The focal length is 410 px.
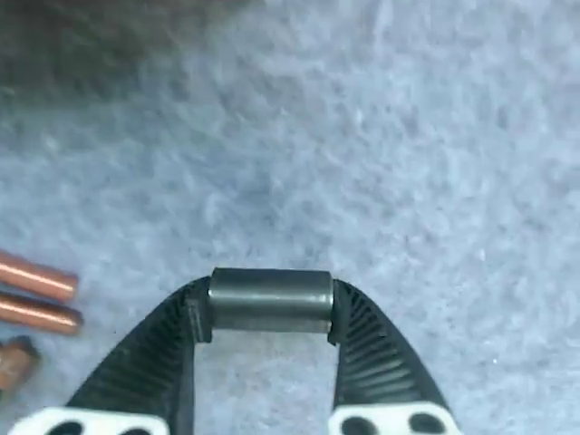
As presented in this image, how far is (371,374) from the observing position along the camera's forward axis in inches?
3.42

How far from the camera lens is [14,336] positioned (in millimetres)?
144

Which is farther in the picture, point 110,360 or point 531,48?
point 531,48

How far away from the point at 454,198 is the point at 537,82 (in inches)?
1.61

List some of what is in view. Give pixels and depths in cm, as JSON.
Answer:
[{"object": "desk", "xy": [408, 136], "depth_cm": 12.5}, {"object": "black sleeve", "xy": [270, 294], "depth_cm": 11.1}]

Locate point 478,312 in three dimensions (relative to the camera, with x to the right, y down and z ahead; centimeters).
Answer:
(6.3, 3.3, 14.4)

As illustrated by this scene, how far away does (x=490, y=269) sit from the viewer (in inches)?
5.48

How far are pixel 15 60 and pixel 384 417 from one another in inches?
5.25

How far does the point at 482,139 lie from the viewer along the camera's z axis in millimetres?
125

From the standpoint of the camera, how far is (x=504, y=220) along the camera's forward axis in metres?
0.134

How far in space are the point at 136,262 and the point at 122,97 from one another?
5.3cm

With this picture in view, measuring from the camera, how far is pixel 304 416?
0.158 m

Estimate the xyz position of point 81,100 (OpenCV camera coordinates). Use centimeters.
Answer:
(-6.4, -3.4, 12.0)

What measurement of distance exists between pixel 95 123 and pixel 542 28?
0.132 meters

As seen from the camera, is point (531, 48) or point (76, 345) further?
point (76, 345)

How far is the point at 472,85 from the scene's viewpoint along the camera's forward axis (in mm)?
121

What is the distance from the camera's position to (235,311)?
11.2 cm
